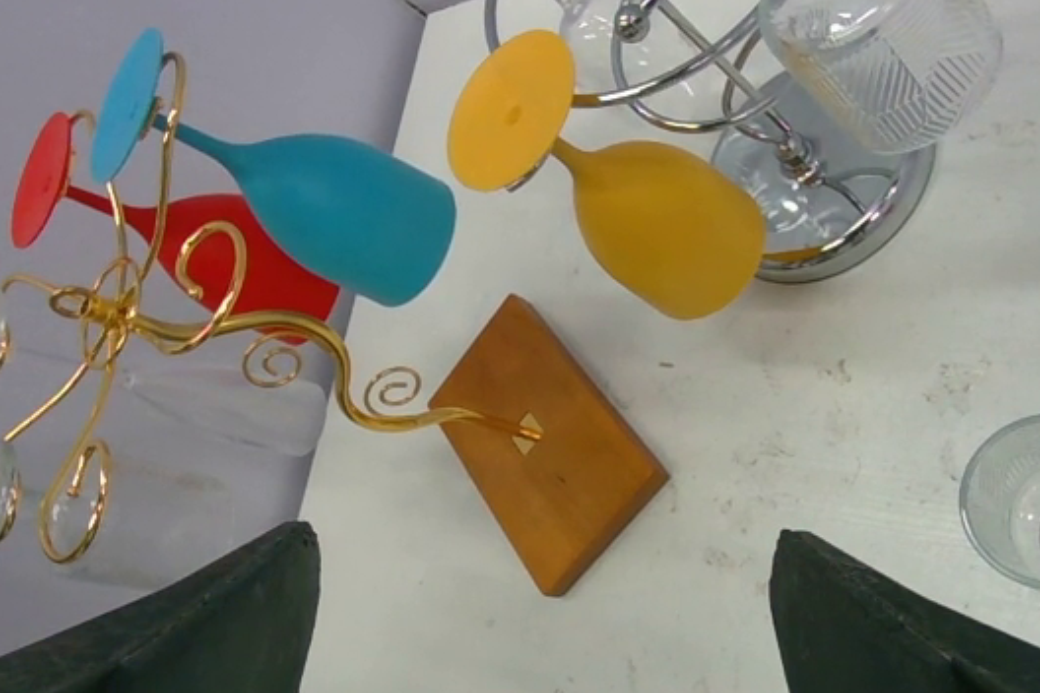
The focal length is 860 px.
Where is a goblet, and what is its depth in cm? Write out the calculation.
Pixel: (666, 219)
Opposite edges: (471, 76), (734, 296)
Size in the image = √((734 - 471)² + (296 - 76)²) = 343 px
Physical size ≈ 17.9 cm
Distance = focal length · physical size / size in the image = 860 · 17.9 / 343 = 44.9 cm
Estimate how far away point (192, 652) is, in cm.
9.7
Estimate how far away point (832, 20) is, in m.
0.301
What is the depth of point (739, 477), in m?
0.534
